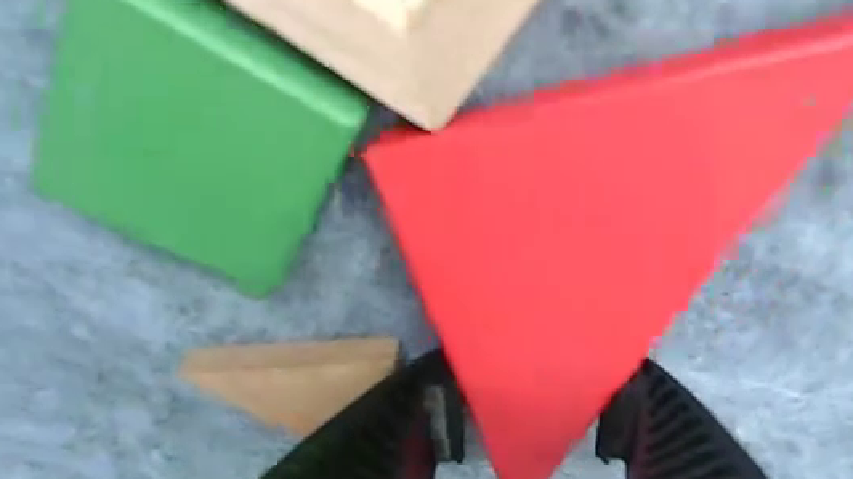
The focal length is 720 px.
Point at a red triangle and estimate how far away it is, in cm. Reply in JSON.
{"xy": [563, 218], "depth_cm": 9.7}
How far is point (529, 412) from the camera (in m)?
0.117
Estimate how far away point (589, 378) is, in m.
0.112
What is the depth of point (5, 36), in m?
0.100
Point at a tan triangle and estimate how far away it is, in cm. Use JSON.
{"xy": [289, 385], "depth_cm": 12.0}
